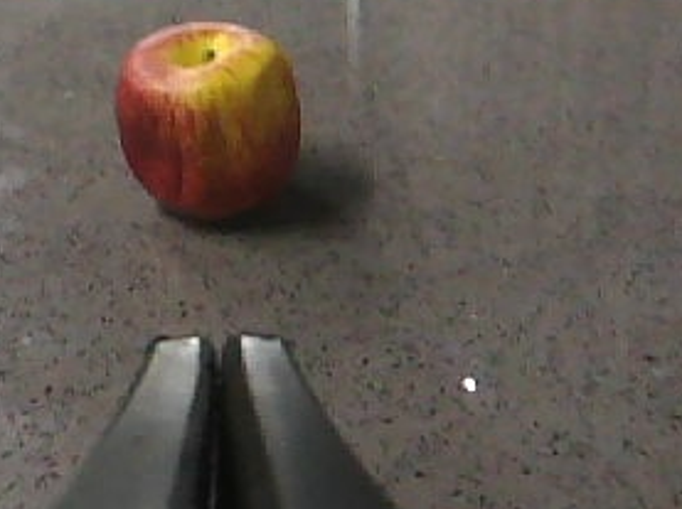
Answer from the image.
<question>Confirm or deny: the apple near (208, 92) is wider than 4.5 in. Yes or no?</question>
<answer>No.</answer>
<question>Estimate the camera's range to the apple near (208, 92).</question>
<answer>It's about 443 mm away.</answer>
